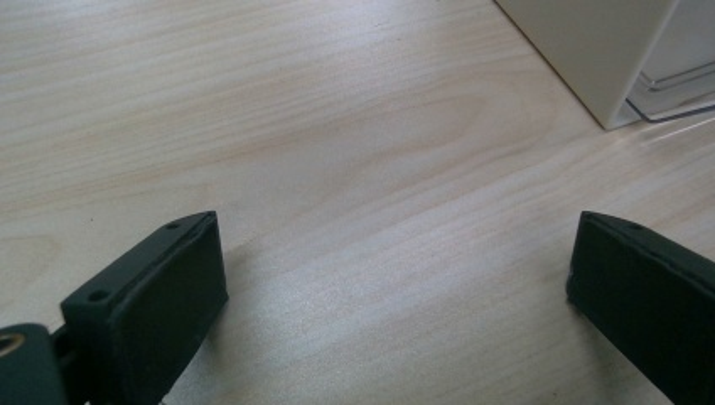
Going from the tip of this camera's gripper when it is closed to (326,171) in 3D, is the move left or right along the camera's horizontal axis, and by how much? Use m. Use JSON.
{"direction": "left", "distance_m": 0.019}

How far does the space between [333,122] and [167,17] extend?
0.287 feet

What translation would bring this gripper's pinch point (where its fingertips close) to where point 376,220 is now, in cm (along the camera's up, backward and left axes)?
(0.2, 0.8, 0.4)

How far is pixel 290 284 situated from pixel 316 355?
19 millimetres

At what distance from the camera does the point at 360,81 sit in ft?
0.428

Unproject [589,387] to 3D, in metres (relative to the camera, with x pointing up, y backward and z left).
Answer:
(-0.043, -0.085, -0.054)

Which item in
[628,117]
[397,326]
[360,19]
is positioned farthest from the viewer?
[360,19]

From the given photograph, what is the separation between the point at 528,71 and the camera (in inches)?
5.20

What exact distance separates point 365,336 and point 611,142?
0.100 meters

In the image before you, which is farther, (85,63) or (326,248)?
(85,63)

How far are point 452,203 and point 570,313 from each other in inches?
1.63

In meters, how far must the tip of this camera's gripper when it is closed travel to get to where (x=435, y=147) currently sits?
0.030

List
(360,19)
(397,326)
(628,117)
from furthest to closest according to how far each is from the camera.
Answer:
(360,19) → (628,117) → (397,326)

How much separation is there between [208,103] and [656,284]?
0.428 ft

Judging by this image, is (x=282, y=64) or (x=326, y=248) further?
(x=282, y=64)

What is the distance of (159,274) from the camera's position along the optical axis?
0.200 ft

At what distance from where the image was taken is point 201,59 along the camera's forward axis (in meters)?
0.136

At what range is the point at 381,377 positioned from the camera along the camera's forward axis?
3.40 inches

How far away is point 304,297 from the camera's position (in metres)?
0.095

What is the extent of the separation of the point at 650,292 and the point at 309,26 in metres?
0.137

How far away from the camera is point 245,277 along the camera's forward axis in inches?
3.84

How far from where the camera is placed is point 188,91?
12.8 centimetres

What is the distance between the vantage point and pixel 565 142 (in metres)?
0.118

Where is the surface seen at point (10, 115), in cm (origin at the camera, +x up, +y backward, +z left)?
(3.0, -12.3, 11.8)

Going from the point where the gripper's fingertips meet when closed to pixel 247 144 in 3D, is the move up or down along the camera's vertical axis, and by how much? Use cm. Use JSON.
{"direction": "up", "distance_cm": 2.6}

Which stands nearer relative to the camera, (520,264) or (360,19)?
(520,264)

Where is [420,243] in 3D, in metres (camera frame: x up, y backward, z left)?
(-0.011, -0.102, -0.018)
